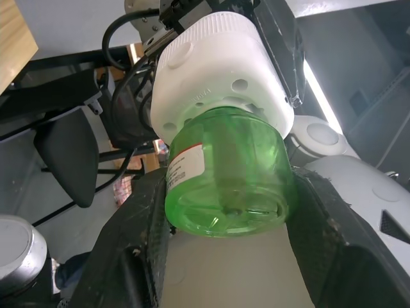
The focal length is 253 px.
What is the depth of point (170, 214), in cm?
7.9
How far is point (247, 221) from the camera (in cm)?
8.2
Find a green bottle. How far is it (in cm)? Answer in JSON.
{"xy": [225, 173], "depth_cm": 6.8}
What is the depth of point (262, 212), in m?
0.077
